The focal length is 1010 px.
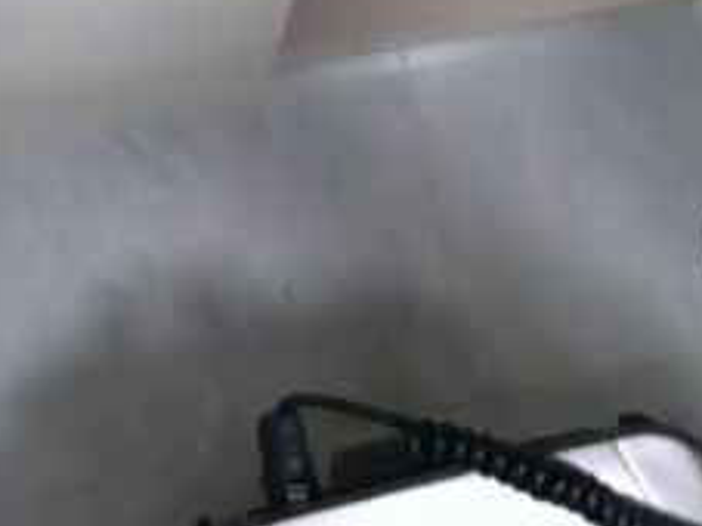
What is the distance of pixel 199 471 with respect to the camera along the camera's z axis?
0.690 metres

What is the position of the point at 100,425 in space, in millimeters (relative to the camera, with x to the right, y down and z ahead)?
(-172, 111, 680)

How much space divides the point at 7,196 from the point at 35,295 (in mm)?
72

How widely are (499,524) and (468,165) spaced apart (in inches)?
13.51

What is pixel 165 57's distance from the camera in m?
0.513

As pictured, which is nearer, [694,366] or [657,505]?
[657,505]

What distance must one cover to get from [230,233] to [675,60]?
370mm

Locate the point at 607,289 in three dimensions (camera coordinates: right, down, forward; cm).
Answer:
(18.7, 2.0, 76.1)

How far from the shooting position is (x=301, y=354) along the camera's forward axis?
713mm

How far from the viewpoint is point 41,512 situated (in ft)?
2.184

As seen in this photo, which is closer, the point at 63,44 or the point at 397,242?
the point at 63,44

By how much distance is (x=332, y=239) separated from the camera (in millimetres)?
728

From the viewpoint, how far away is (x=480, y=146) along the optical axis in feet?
2.491

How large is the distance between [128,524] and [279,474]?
0.227 meters

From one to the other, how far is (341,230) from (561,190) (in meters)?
0.169

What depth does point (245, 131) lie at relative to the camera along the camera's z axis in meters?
0.726

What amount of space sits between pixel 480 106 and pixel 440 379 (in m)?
0.205

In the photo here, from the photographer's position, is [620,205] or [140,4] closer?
[140,4]

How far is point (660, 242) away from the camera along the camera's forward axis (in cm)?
77.4

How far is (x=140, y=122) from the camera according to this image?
711mm

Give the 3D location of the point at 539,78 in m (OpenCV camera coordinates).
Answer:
(0.140, -0.138, 0.776)
